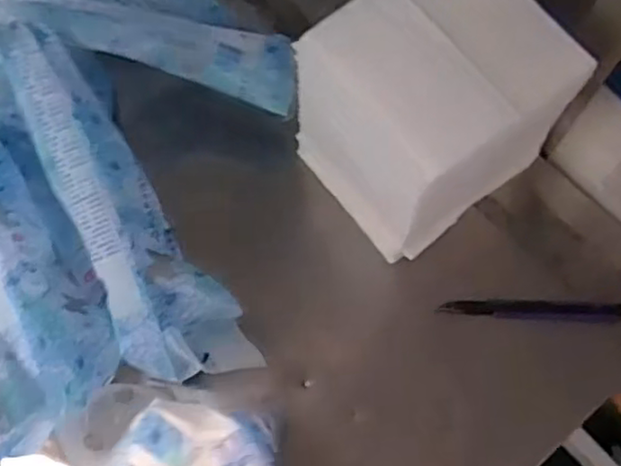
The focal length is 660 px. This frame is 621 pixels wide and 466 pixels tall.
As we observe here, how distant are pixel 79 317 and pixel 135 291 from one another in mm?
86

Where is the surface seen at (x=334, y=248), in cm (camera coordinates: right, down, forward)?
(2.4, 1.7, 69.1)

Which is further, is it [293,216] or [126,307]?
[293,216]

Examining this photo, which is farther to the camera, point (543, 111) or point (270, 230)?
point (270, 230)

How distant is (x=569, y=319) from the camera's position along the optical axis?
2.052ft

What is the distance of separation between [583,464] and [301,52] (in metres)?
1.041

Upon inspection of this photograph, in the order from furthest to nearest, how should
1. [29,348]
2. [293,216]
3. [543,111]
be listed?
[293,216] → [543,111] → [29,348]

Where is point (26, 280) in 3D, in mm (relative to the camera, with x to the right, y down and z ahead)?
(-250, 42, 569)

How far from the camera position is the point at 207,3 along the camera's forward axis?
2.262 feet

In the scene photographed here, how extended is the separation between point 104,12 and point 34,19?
60mm

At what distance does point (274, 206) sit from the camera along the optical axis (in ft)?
2.357

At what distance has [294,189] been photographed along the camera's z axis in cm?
71.6

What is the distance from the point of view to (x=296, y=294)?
0.691 metres

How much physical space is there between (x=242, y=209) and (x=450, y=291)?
240 millimetres

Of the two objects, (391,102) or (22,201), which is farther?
(22,201)

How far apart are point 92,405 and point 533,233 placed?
440 millimetres

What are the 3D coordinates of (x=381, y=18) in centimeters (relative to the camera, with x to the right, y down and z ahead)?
(5.2, -16.0, 52.2)

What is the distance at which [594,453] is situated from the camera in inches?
47.80

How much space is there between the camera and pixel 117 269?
0.512 metres

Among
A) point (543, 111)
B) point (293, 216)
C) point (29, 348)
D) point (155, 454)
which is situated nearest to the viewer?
point (155, 454)

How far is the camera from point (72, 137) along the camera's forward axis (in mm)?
523

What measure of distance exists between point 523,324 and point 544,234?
92mm

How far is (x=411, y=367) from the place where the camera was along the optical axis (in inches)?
24.63
